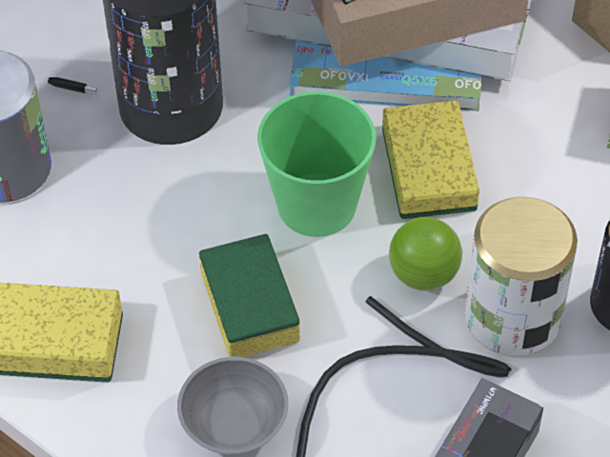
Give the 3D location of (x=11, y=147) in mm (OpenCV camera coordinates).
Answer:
(-227, -63, 1341)

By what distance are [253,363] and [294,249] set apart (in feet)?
0.414

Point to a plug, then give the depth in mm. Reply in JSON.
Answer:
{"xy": [71, 85], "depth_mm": 1460}

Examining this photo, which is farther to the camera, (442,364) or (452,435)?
(442,364)

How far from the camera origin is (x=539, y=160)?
141.9 centimetres

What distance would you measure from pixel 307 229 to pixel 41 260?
0.693 ft

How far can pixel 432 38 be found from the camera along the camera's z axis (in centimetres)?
142.0

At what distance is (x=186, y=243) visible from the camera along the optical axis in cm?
137.2

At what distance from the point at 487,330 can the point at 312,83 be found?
0.285 meters

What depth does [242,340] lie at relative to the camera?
4.234 ft

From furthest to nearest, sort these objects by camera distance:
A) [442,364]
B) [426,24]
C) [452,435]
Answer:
1. [426,24]
2. [442,364]
3. [452,435]

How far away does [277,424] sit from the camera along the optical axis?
4.111 feet

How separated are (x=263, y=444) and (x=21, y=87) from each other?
1.098 feet

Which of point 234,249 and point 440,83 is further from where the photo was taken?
point 440,83

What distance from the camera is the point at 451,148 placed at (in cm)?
139.3

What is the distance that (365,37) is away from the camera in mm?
1393

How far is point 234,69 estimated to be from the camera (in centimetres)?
148.0

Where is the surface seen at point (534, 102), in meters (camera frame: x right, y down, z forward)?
(0.193, -0.106, 1.455)
